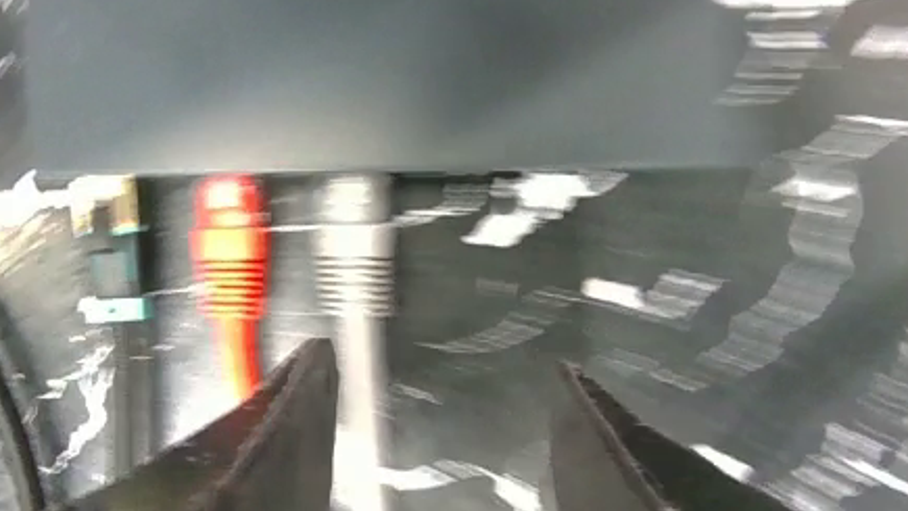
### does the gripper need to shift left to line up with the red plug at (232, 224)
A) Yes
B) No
A) Yes

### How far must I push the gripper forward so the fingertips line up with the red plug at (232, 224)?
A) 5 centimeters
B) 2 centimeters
A) 5 centimeters

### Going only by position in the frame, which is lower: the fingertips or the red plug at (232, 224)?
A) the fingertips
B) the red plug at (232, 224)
A) the fingertips

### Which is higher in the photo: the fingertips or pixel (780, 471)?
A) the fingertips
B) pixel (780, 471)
A) the fingertips

